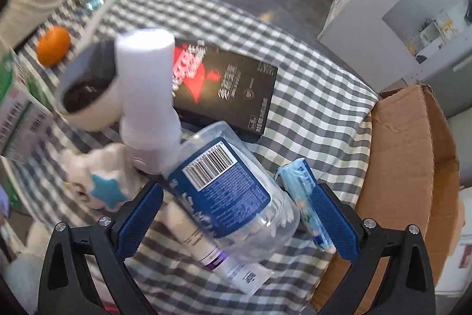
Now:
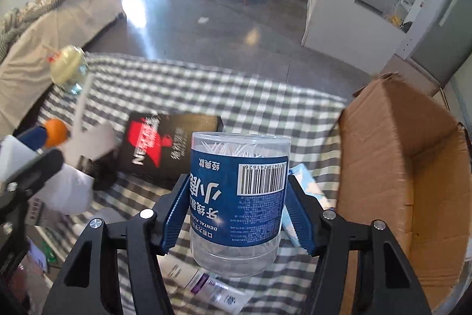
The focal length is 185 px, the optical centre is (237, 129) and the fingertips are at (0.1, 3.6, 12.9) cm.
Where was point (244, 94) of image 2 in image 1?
[294, 54]
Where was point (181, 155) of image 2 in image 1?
[230, 96]
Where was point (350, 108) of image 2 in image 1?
[384, 102]
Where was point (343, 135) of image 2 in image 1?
[375, 124]
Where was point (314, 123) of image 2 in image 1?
[353, 104]
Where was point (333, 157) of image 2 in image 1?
[365, 140]
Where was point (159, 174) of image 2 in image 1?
[195, 111]
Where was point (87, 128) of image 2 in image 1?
[98, 44]
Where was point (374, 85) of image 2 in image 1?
[412, 88]
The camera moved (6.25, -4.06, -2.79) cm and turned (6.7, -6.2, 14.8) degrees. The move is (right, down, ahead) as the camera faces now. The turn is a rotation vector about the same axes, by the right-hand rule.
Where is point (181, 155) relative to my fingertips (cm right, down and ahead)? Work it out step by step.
Match in image 1: (230, 96)
Lens distortion: small
Corrected for the turn = (230, 96) rotated by (-6.7, 6.2, -14.8) degrees = (244, 118)
Disparity in x = 244 − 181 = 63 px
Pixels from centre = 244 − 237 = 7 px
Depth = (focal length × move right − pixels from centre × move ahead) ÷ disparity = (185 × 6.25 − 7 × (-2.79)) ÷ 63 = (1156.25 − (-19.53)) ÷ 63 = 1175.78 ÷ 63 = 18.7 cm
Right of the camera ≈ -6.0 cm
Down from the camera ≈ 2.7 cm
From the fingertips = (right, down, depth) − fingertips = (-6.0, 2.7, 18.7) − (0.1, 3.6, 12.9) = (-6.1, -0.9, 5.8) cm
Between the fingers? no
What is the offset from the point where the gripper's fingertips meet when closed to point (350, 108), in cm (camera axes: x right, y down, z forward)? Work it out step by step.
Match in image 1: (384, 102)
Lens distortion: too large to triangulate
Depth ≈ 19.8 cm
Right of the camera ≈ 14.0 cm
Down from the camera ≈ -2.6 cm
From the fingertips = (right, down, depth) − fingertips = (14.0, -2.6, 19.8) − (0.1, 3.6, 12.9) = (13.9, -6.2, 6.9) cm
Between the fingers? no
